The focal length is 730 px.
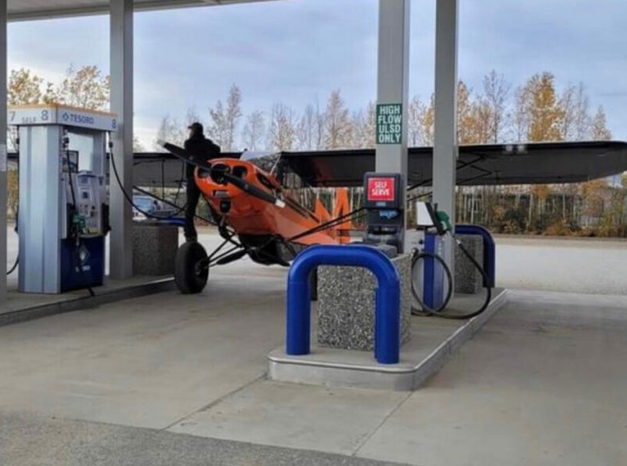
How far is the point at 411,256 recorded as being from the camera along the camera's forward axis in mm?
6788

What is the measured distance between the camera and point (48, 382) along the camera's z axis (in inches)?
218

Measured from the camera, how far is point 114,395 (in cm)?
523

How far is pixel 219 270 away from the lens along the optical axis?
15458 mm

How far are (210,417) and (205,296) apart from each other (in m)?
6.05

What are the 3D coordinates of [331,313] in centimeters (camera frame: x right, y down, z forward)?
(15, 66, 604)

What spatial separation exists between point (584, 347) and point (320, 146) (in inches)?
1383

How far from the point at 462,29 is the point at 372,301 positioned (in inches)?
1196

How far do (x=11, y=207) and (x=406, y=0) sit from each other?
22.3 meters

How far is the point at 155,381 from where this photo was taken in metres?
5.63

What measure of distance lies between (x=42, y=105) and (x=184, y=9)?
5432 millimetres

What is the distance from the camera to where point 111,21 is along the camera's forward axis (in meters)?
10.8

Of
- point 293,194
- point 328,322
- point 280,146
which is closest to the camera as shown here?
point 328,322

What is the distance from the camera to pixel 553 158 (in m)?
10.7

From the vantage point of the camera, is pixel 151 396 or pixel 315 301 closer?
pixel 151 396

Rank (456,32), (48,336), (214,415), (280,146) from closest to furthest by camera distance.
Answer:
(214,415), (48,336), (456,32), (280,146)

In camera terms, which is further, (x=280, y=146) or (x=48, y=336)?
(x=280, y=146)

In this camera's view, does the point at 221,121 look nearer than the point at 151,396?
No

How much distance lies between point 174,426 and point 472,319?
4.28 meters

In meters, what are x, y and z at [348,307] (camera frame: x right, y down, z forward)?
(0.28, 0.61, 5.99)

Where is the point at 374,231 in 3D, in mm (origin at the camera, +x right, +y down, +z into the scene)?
(563, -19, 6805)

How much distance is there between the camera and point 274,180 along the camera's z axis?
32.7 feet

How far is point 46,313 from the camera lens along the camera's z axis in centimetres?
853
